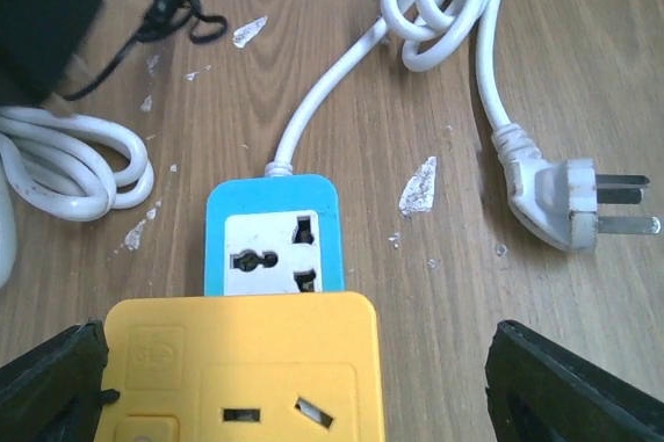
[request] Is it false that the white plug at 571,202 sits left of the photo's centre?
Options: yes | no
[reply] yes
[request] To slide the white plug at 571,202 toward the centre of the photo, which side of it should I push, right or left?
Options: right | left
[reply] right
